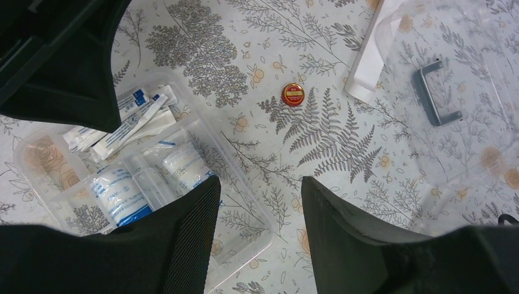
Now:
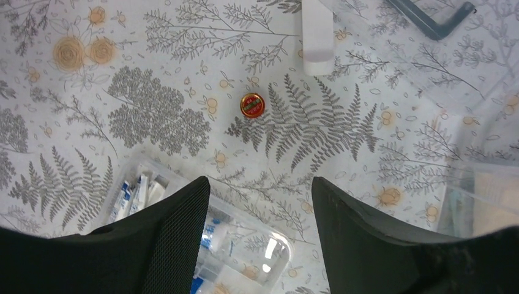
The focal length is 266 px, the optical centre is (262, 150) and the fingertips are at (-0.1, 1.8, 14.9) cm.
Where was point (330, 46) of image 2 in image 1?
[373, 86]
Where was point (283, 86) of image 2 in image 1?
[322, 95]
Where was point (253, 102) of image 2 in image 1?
[296, 92]
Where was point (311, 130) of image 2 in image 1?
[328, 141]
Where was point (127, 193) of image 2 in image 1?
[143, 99]
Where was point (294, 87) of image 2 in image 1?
[329, 101]
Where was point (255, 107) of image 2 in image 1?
[295, 96]
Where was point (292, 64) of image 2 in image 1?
[335, 83]
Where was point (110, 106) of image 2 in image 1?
[161, 20]
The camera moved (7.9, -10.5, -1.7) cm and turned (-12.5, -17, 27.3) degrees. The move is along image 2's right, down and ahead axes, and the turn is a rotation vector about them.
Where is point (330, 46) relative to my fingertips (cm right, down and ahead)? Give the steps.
Same point in image 1: (373, 86)
Lens distortion: small
With the camera's turn undone = (373, 86) rotated by (12.5, 17, -27.3) degrees = (425, -79)
Disparity in y = -79 - 46 = -125 px
Pixels from centre = -79 - 150 = -229 px
Depth = (focal length * move down - pixels from centre * move ahead) / disparity = (266 * (-10.5) - (-229) * (-1.7)) / (-125) = (-2793 - 389.3) / (-125) = -3182.3 / (-125) = 25.5 cm
Right of the camera = (x - centre x) * depth / focal length = (330 - 262) * 25.5 / 266 = 6.5 cm
Down from the camera = (y - centre y) * depth / focal length = (46 - 150) * 25.5 / 266 = -10.0 cm
Offset = (right, down, depth) - fingertips = (6.5, -10.0, 25.5) - (-0.1, 1.8, 14.9) = (6.6, -11.8, 10.6) cm
Between the fingers? no
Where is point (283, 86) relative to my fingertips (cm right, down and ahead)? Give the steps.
Same point in image 1: (322, 95)
Lens distortion: small
With the camera's turn undone = (322, 95) rotated by (12.5, 17, -27.3) degrees = (365, -25)
Disparity in y = -25 - 86 = -111 px
Pixels from centre = -25 - 150 = -175 px
Depth = (focal length * move down - pixels from centre * move ahead) / disparity = (266 * (-10.5) - (-175) * (-1.7)) / (-111) = (-2793 - 297.5) / (-111) = -3090.5 / (-111) = 27.8 cm
Right of the camera = (x - centre x) * depth / focal length = (283 - 262) * 27.8 / 266 = 2.2 cm
Down from the camera = (y - centre y) * depth / focal length = (86 - 150) * 27.8 / 266 = -6.7 cm
Offset = (right, down, depth) - fingertips = (2.2, -6.7, 27.8) - (-0.1, 1.8, 14.9) = (2.3, -8.5, 12.9) cm
Between the fingers? no
